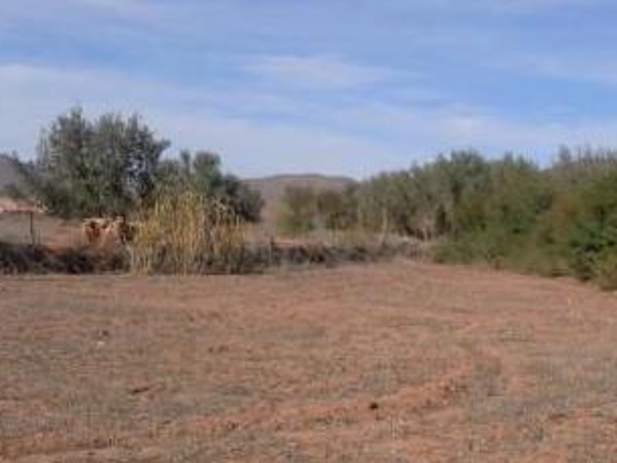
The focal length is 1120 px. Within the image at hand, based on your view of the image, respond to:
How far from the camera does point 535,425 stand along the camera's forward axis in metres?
8.52

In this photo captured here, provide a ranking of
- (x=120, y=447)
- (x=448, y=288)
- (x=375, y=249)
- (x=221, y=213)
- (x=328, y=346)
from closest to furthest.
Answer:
(x=120, y=447)
(x=328, y=346)
(x=448, y=288)
(x=221, y=213)
(x=375, y=249)

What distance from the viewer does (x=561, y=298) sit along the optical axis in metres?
23.7

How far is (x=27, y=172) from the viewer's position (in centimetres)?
3660

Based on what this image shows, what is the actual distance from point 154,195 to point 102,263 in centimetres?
531

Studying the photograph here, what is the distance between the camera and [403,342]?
1400 centimetres

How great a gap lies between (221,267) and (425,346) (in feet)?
58.1

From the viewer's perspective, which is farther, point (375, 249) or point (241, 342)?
point (375, 249)

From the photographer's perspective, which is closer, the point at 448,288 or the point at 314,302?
the point at 314,302

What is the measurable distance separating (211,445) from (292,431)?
2.38 feet

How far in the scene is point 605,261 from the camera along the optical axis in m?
28.3

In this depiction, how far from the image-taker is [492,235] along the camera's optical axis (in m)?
37.8

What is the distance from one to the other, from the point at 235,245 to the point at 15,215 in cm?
1155

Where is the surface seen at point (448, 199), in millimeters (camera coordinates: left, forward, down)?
(-5984, 47841, -1394)

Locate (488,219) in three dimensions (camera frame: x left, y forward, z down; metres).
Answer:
(-6.35, 39.22, -0.44)

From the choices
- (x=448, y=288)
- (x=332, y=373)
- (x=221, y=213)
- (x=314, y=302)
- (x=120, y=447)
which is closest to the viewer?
(x=120, y=447)

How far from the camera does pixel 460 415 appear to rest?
899cm

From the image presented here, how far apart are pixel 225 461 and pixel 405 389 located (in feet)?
10.4

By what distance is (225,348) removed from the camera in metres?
13.1

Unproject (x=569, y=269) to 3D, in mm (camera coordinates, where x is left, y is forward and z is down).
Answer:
(-7413, 31332, 1076)

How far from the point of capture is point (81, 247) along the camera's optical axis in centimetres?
3136

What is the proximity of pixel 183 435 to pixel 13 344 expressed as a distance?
5316 mm

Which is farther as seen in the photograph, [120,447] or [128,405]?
[128,405]
